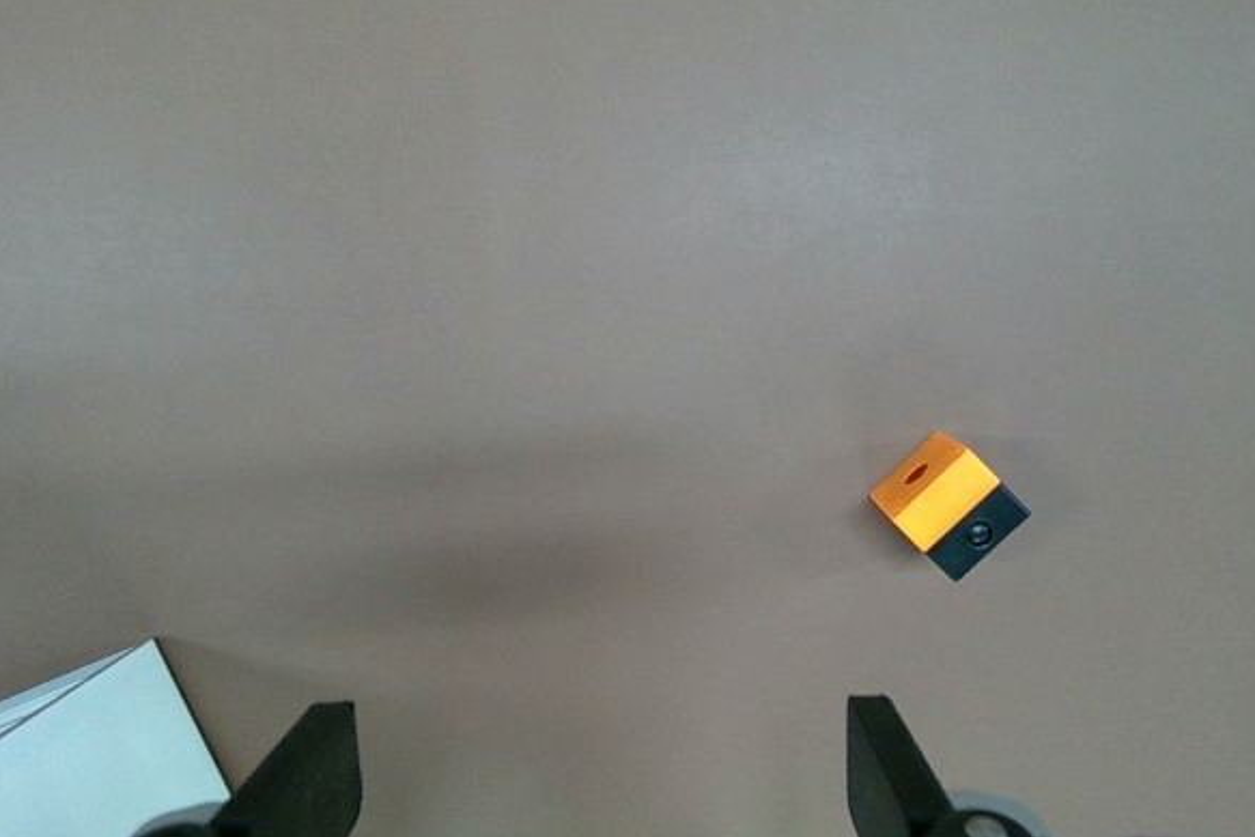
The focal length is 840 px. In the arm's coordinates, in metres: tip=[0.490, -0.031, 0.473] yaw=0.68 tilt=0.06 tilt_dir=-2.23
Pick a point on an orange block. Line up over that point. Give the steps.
Orange block: pixel (941, 480)
Going straight down, the gripper lands at: (671, 407)
Offset right in the image: about 0.186 m
Offset up in the image: about -0.042 m
Image right, in the arm's axes = (cos(yaw), sin(yaw)) = (cos(0.68), sin(0.68)) = (0.778, 0.629)
Image up, in the arm's axes = (-sin(yaw), cos(yaw)) = (-0.629, 0.778)
Move = offset right * image right + offset up * image up = 0.186 * (0.778, 0.629) + (-0.042) * (-0.629, 0.778) = (0.171, 0.084) m
Goal = tip + move = (0.490, -0.031) + (0.171, 0.084) = (0.661, 0.053) m
Distance to move = sqrt(0.171^2 + 0.084^2) = 0.191 m
Lined up before the move (within 0.02 m)? 0.191 >= 0.02, so no
